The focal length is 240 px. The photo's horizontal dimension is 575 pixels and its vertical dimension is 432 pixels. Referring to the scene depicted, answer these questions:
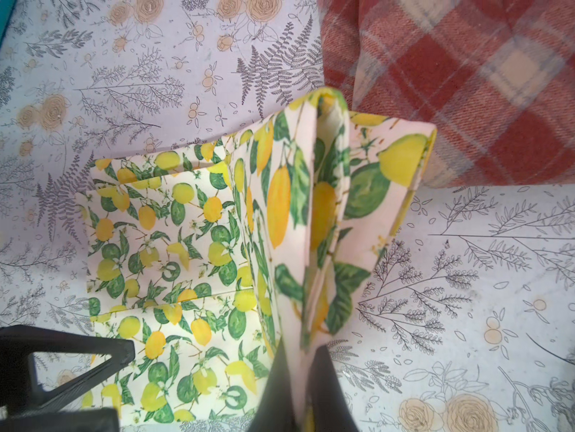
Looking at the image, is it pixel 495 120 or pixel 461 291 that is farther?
pixel 461 291

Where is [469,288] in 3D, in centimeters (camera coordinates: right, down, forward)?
(15.2, 5.6, 19.3)

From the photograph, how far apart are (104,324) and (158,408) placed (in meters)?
0.099

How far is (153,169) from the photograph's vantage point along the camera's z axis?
0.265 meters

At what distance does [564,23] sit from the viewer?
0.154 metres

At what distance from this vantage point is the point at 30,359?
18.5 cm

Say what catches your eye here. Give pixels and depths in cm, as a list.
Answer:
- plaid skirt (504,94): 16.2 cm

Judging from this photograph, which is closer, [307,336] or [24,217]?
[307,336]

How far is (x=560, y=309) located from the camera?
0.578 ft

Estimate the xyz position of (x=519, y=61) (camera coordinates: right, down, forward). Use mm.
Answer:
(167, -104, 160)

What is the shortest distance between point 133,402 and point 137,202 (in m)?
0.185

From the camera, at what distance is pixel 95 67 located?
311 millimetres

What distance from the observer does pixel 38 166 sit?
1.053 ft

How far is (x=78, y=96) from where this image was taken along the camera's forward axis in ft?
1.028

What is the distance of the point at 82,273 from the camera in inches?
11.50

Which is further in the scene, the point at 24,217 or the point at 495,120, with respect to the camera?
the point at 24,217

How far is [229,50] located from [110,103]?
15.7 cm

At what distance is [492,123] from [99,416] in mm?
291
